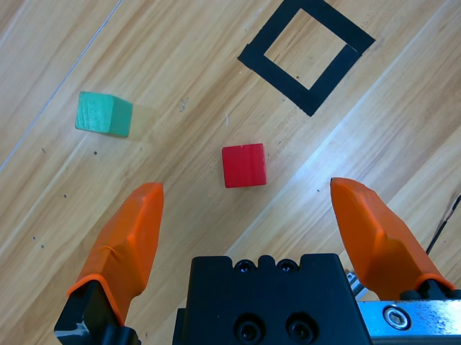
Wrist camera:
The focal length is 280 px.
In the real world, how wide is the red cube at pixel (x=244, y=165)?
About 0.041 m across.

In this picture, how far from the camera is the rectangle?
Its depth is about 0.305 m.

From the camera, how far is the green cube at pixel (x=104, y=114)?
Depth: 0.291 m.

